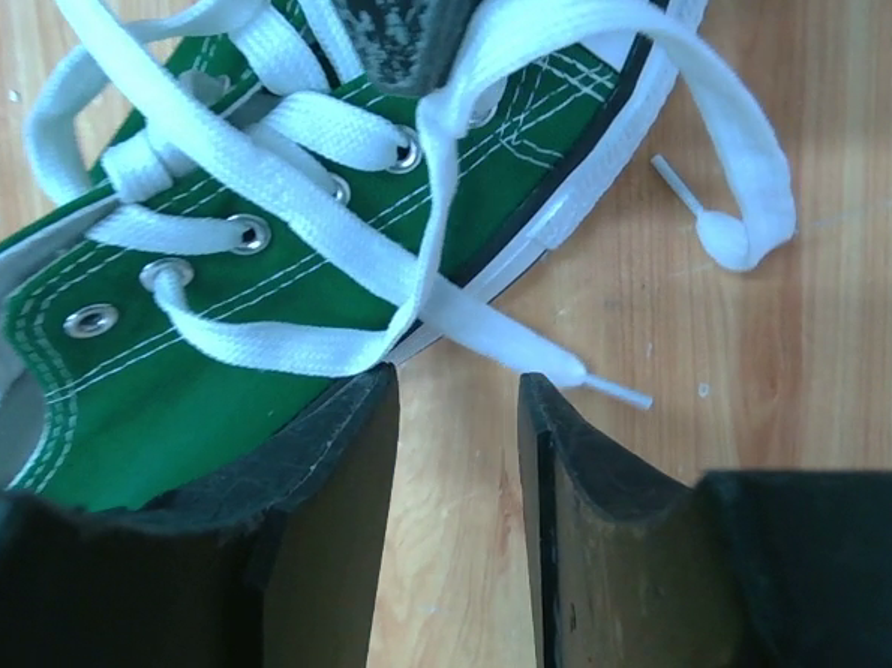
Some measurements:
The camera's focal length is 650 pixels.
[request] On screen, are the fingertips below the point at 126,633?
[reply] No.
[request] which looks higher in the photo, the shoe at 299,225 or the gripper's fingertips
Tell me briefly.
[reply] In the photo, the shoe at 299,225 appears higher than the gripper's fingertips.
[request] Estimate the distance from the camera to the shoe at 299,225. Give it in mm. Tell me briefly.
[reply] It's about 120 mm away.
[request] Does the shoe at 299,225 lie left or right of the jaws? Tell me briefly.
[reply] The answer is left.
